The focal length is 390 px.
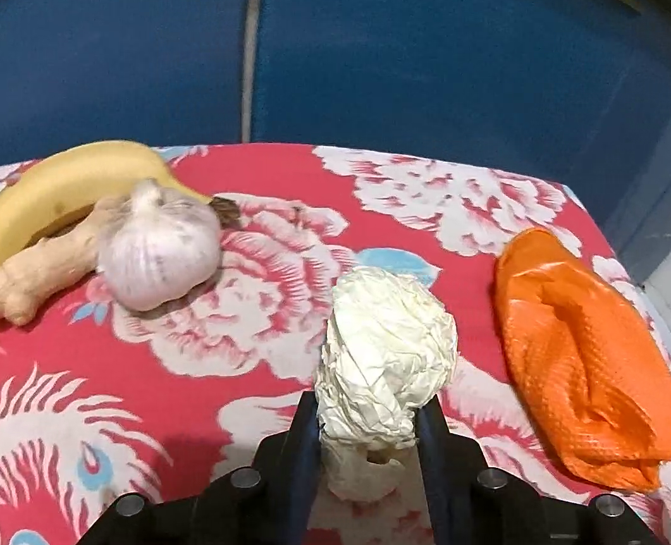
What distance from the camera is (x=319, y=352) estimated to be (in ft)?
0.483

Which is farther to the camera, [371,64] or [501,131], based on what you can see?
[501,131]

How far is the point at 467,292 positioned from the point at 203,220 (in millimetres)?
123

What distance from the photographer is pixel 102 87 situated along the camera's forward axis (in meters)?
0.267

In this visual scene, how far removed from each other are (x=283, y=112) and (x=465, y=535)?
14.14 inches

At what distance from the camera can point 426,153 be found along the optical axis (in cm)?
42.7

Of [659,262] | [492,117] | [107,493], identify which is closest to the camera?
[107,493]

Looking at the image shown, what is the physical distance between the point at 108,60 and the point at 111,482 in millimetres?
311

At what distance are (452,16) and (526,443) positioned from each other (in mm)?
359

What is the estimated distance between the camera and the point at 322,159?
0.793 ft

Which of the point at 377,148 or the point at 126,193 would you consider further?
the point at 377,148

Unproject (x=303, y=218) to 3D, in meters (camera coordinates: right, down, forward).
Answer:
(-0.016, -0.028, 0.200)

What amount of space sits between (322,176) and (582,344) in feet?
0.549

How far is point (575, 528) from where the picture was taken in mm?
56

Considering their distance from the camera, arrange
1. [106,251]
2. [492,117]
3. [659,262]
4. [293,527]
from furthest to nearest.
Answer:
[659,262], [492,117], [106,251], [293,527]

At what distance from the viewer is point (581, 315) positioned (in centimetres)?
13.9

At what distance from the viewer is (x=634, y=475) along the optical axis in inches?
4.13

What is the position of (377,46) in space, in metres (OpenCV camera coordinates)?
(0.033, -0.209, 0.316)

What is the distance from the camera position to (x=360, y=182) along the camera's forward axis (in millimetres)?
228

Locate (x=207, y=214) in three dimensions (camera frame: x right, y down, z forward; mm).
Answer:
(-53, -25, 155)

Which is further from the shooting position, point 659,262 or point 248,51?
point 659,262

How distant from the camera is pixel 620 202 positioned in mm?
610

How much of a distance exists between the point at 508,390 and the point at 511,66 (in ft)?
1.210
